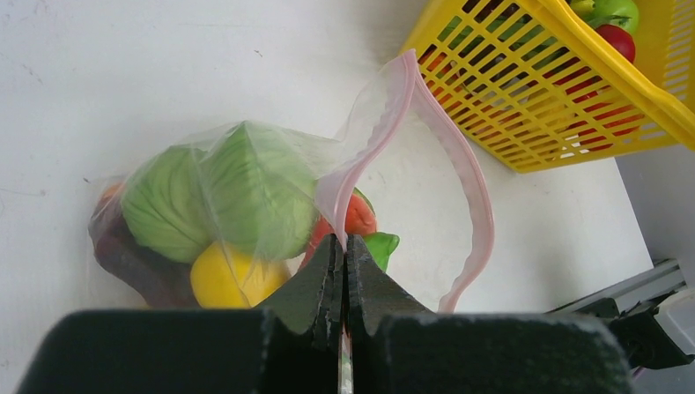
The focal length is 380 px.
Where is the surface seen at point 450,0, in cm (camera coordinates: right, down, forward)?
(9.9, -19.2, 36.5)

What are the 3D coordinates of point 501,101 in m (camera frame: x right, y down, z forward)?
(0.180, -0.112, 0.444)

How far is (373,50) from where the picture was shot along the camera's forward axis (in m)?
0.534

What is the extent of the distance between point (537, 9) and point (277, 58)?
29.7 centimetres

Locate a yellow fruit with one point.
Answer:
(223, 280)

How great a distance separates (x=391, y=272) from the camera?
0.454 metres

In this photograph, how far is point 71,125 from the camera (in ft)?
1.209

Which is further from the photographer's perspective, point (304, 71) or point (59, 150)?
point (304, 71)

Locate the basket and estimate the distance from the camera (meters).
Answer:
(543,96), 0.404 meters

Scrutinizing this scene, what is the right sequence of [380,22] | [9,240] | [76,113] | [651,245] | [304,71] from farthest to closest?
[651,245] > [380,22] > [304,71] > [76,113] > [9,240]

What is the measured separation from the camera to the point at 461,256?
19.61 inches

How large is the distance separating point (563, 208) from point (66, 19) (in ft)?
2.325

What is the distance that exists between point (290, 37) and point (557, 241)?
1.615 feet

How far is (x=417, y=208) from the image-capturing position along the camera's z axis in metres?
0.491

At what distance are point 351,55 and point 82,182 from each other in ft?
1.165

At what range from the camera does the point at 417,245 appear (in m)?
0.477

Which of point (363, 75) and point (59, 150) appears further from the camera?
point (363, 75)

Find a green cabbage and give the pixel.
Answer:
[227,187]

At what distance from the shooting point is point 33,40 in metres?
0.377

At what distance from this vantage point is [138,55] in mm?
411
